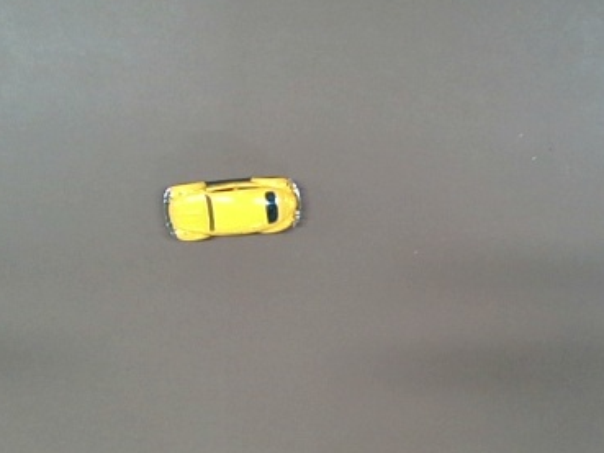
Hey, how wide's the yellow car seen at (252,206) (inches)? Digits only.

2

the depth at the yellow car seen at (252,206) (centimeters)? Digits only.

50

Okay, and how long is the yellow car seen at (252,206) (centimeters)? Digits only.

11

